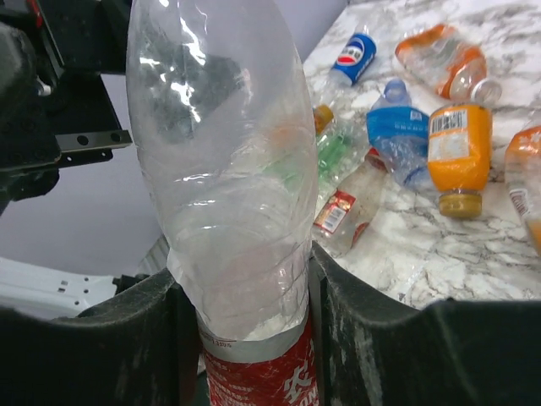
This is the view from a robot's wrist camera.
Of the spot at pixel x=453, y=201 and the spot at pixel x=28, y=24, the spot at pixel x=453, y=201 is lower.
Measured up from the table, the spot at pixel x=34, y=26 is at 38.0cm.
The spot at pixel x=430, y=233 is 0.0cm above the table.
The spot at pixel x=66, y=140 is 33.8cm above the table.
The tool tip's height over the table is 26.4cm.
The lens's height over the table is 36.1cm.
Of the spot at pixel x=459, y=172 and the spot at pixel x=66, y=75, the spot at pixel x=459, y=172 is lower.
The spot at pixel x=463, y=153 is 6.0cm above the table.
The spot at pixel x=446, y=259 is 0.0cm above the table.
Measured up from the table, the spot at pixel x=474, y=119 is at 6.9cm.
